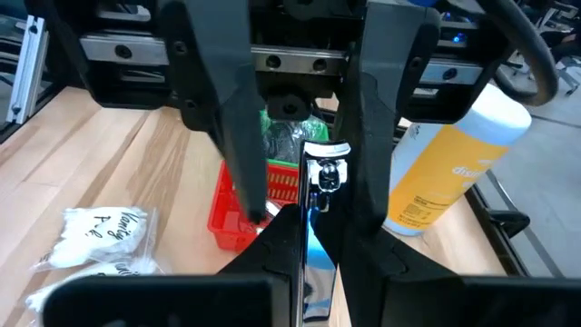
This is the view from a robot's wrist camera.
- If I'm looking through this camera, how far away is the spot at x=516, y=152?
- around 262.5 cm
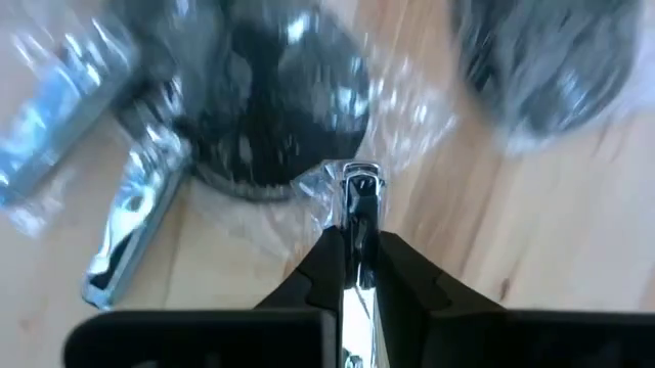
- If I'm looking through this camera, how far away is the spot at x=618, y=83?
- around 13.7 cm
